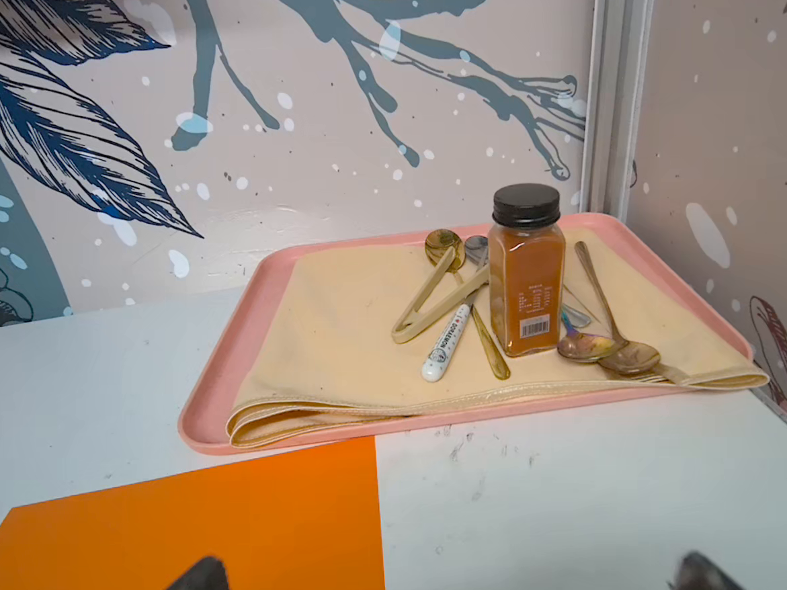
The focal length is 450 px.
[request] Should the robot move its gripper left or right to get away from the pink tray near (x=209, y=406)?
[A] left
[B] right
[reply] B
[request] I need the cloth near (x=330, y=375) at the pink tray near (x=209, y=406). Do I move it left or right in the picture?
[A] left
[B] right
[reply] A
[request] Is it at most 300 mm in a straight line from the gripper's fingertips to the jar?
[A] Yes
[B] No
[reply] A
